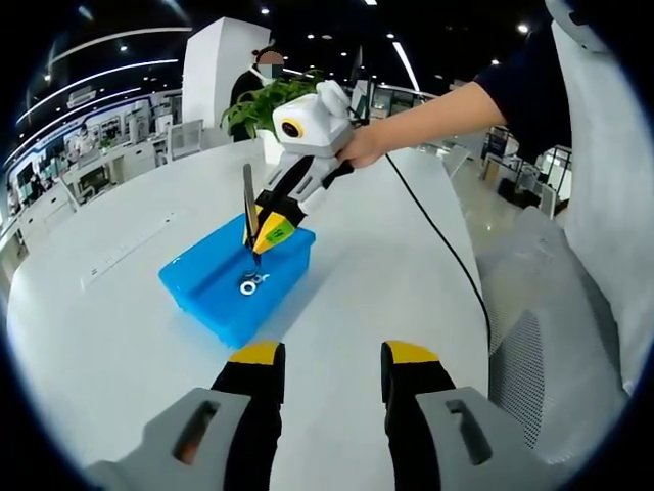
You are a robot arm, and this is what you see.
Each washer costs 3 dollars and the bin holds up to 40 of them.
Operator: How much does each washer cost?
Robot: 3 dollars
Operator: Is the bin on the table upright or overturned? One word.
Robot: Upright
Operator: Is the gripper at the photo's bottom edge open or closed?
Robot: Open
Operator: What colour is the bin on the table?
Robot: Blue
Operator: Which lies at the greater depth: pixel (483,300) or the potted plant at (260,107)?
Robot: the potted plant at (260,107)
